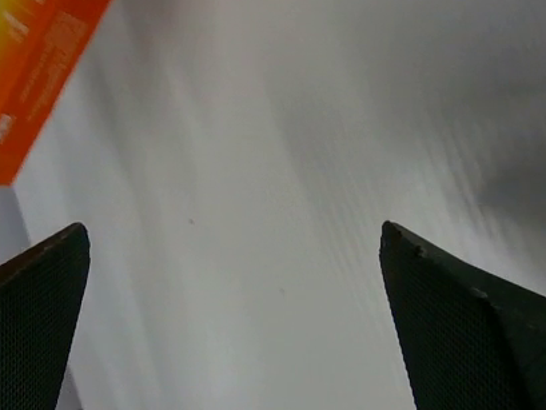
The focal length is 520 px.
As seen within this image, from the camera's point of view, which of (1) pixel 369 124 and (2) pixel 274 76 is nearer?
(1) pixel 369 124

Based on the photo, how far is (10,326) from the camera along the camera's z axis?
0.314ft

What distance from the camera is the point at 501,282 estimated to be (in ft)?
0.34

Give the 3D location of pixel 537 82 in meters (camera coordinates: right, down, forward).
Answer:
(0.064, -0.030, 0.129)

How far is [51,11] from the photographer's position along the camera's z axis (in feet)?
0.64

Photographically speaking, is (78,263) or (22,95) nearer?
(78,263)

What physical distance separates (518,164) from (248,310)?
0.17 meters

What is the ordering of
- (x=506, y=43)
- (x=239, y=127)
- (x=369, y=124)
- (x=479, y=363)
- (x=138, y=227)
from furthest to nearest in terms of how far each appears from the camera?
1. (x=138, y=227)
2. (x=239, y=127)
3. (x=369, y=124)
4. (x=506, y=43)
5. (x=479, y=363)

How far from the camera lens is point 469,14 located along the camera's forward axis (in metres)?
0.14

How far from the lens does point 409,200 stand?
0.565ft

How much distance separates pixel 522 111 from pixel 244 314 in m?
0.19

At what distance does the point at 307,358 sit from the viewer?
24.7 cm

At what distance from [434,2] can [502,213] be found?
6.1 centimetres

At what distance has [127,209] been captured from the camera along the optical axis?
38.3 cm

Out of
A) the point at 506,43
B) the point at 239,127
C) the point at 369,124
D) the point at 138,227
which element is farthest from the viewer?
the point at 138,227

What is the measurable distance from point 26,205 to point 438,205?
65.7cm

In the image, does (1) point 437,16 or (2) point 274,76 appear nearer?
(1) point 437,16

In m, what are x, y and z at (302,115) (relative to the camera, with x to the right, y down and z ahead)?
(0.011, -0.035, 0.200)

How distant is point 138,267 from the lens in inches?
15.68

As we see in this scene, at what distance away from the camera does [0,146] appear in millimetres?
209

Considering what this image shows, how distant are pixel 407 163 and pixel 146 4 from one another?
18.2cm

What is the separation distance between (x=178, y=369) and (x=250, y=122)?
0.23 metres

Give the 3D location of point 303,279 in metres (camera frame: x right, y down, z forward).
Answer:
(0.013, 0.032, 0.231)
